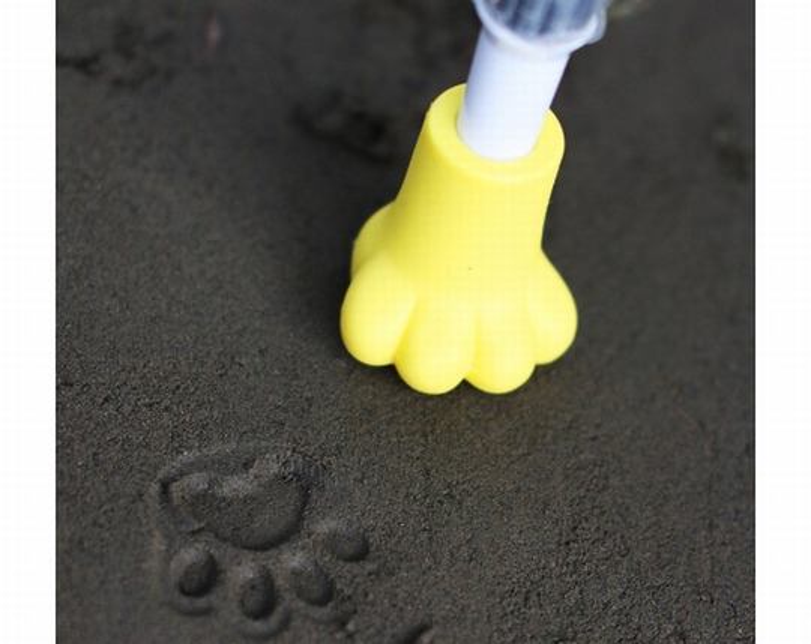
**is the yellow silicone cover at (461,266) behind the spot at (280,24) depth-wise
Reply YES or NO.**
NO

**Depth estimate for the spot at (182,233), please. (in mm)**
approximately 328 mm

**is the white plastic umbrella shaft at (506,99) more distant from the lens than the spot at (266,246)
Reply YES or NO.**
NO

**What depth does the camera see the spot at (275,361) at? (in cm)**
approximately 31.3 cm

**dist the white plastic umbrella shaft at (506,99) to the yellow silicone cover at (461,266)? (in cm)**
approximately 3.3 cm

